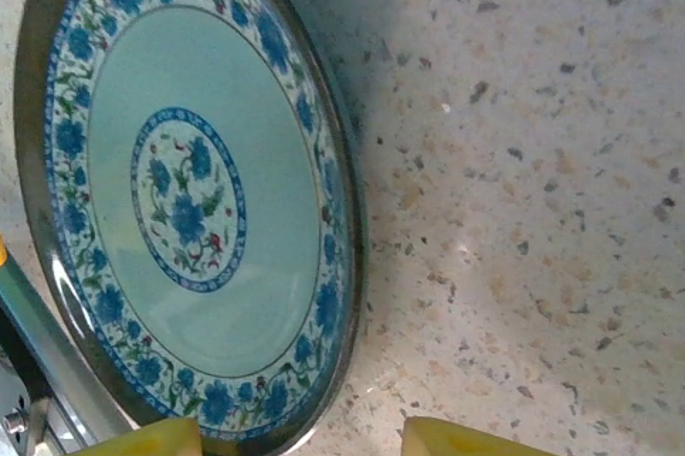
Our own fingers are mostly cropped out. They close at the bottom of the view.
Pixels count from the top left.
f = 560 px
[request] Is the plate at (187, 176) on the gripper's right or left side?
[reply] Left for the plate at (187, 176).
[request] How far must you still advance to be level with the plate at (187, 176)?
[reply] 8.0 centimeters more.
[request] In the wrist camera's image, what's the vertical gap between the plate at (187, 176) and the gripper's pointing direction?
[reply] Roughly 1.9 centimeters up.
